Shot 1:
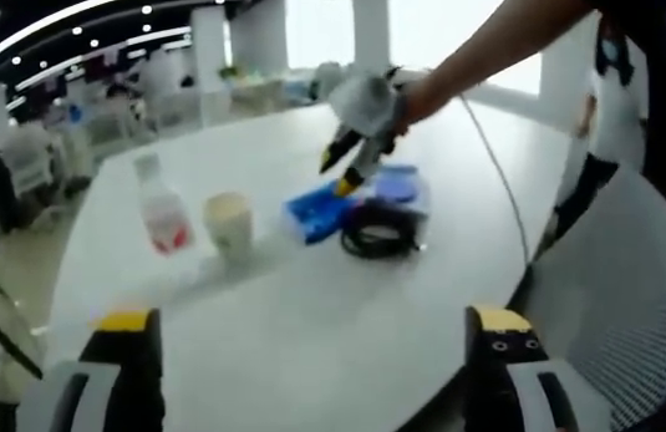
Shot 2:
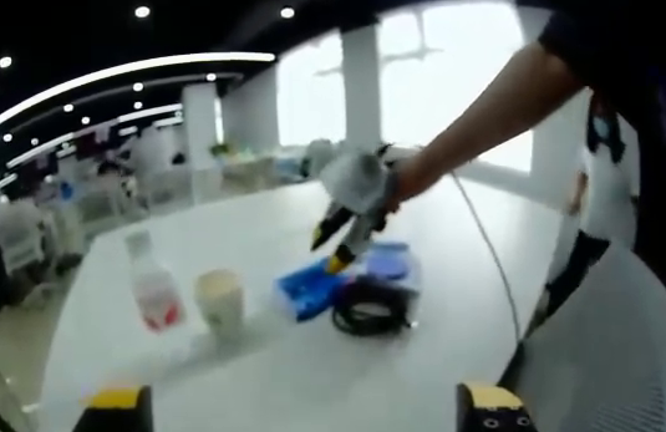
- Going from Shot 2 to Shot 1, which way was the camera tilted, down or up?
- Down.
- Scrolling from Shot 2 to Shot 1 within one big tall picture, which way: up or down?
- Down.
